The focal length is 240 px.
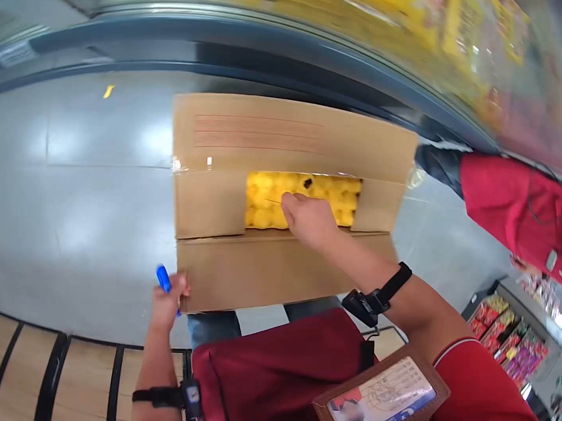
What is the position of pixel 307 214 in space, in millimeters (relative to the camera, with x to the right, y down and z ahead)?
(41, 6, 385)

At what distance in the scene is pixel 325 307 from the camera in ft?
1.74

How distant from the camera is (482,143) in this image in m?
0.53

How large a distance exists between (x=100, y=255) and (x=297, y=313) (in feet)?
2.86

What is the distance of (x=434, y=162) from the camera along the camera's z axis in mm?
728

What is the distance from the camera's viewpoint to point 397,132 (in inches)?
20.79

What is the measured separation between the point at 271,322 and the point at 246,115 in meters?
1.25

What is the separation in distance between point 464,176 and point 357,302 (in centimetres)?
52.5

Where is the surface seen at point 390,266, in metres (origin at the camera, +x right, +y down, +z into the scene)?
(0.170, 0.083, 0.340)

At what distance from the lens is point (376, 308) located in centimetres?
32.3

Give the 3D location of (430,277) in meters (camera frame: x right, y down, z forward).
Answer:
(1.188, 0.505, 1.605)

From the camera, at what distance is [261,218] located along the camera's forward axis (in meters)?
0.58

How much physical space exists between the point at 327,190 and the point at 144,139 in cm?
63.1

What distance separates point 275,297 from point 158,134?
651 mm

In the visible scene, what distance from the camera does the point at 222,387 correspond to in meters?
0.37

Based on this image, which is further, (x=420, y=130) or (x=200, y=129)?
(x=420, y=130)

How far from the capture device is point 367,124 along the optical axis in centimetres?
50.5

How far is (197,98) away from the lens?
412mm

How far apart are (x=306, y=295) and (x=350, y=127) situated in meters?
0.38
